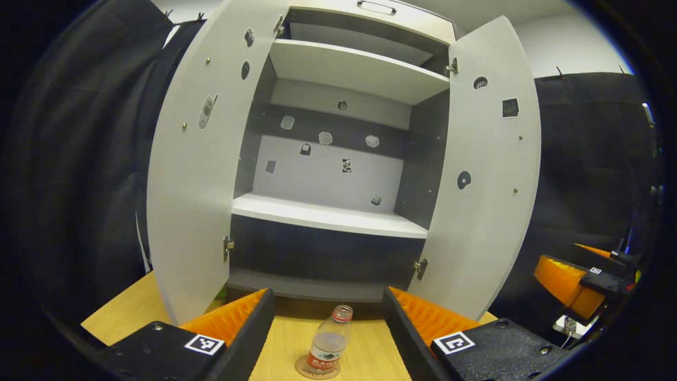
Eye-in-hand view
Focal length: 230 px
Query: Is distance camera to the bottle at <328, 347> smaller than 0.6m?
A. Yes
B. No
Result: A
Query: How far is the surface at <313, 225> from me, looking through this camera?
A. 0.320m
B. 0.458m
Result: B
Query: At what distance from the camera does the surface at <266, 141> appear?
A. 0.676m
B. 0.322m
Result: A
